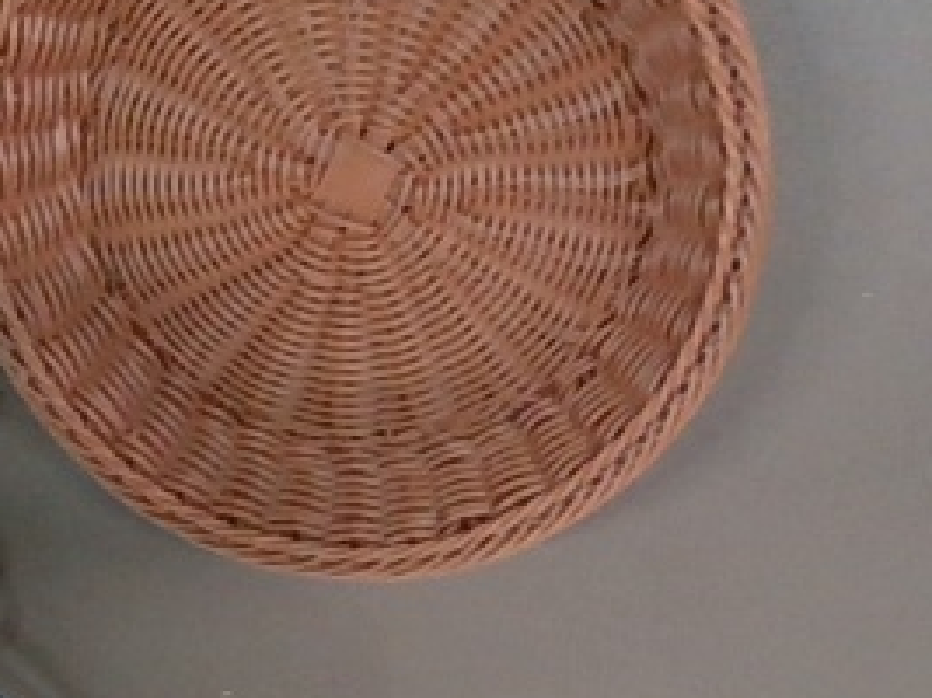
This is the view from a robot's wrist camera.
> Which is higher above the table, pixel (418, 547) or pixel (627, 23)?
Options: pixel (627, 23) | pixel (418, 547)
pixel (418, 547)
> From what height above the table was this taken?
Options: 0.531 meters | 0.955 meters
0.531 meters
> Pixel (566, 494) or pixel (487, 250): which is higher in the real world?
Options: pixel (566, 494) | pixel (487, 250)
pixel (566, 494)
